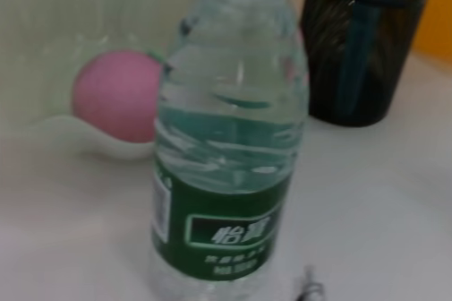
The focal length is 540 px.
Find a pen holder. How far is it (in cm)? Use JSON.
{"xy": [354, 76], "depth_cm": 36.6}
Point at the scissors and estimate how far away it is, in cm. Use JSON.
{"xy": [362, 31], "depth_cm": 34.7}
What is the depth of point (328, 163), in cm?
35.2
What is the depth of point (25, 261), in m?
0.261
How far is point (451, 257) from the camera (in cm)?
30.4
